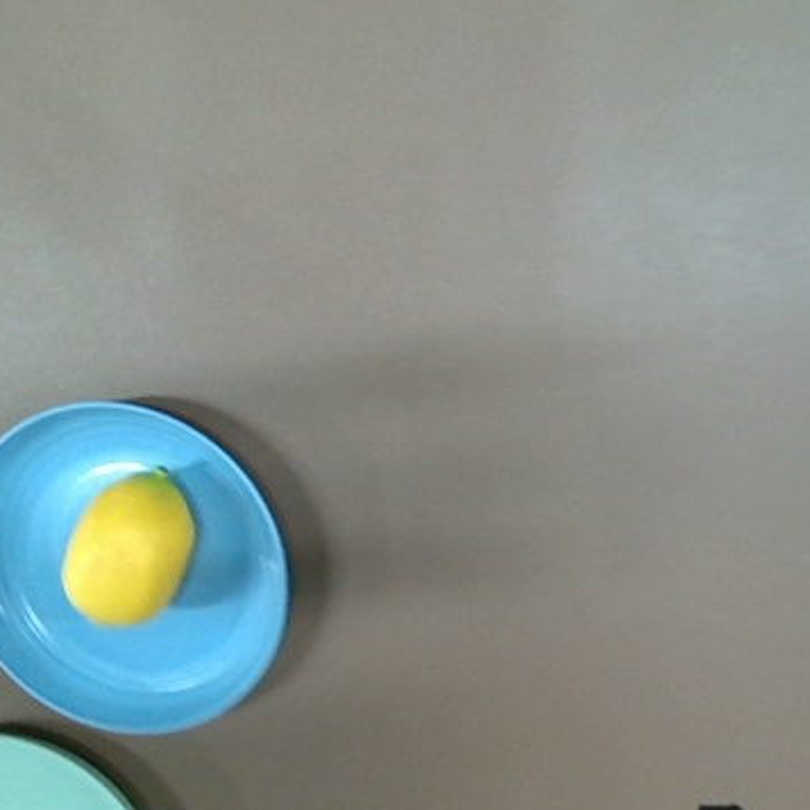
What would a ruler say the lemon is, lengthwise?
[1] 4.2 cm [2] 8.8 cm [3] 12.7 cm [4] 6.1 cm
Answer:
2
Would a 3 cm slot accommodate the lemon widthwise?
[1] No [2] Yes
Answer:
1
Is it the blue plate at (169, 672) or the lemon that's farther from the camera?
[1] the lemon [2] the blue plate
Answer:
2
